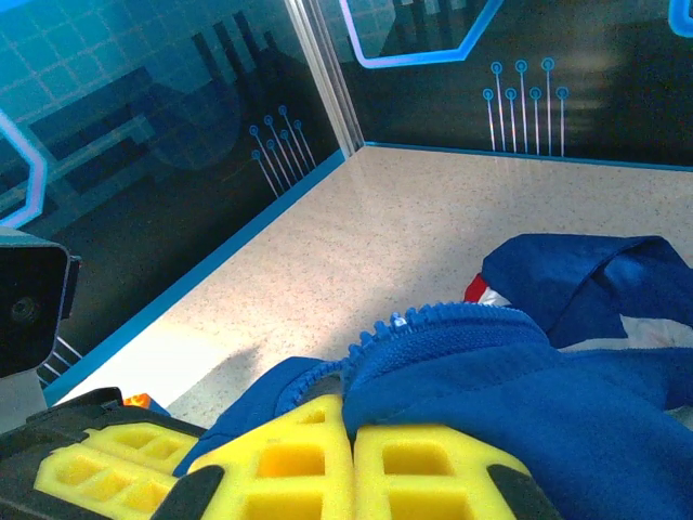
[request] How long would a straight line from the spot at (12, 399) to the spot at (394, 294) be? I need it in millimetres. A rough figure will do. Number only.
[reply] 412
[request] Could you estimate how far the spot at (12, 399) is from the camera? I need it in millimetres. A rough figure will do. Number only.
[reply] 132
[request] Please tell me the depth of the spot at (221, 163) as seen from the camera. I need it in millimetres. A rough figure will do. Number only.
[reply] 722
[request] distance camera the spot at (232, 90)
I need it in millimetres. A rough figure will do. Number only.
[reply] 702
